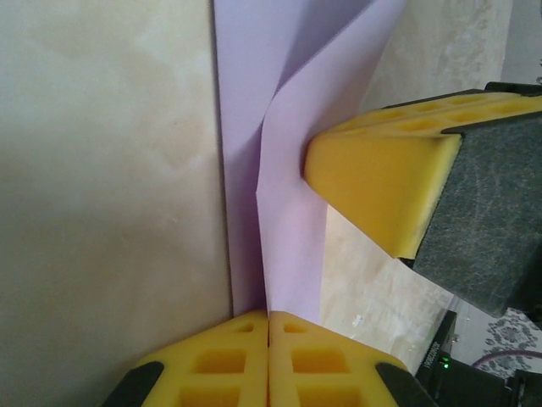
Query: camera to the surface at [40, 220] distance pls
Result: Approximately 2.0 inches
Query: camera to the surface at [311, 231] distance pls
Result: Approximately 4.3 inches
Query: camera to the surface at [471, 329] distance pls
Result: Approximately 24.2 inches
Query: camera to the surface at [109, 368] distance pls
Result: Approximately 2.5 inches
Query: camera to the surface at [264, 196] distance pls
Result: Approximately 3.5 inches
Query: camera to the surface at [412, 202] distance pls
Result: Approximately 3.2 inches
